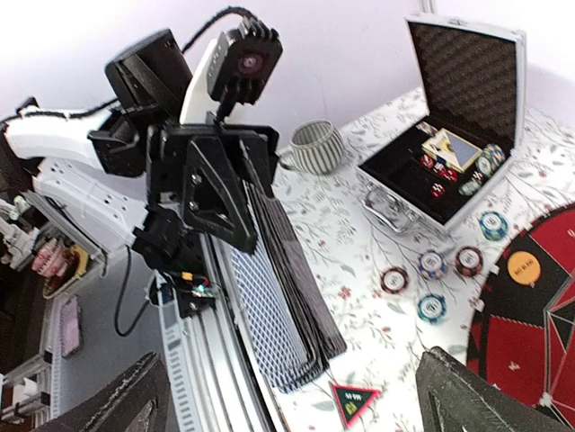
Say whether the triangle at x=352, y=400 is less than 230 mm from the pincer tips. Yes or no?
no

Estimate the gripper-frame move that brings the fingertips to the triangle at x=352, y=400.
75 mm to the right; 247 mm down; 129 mm forward

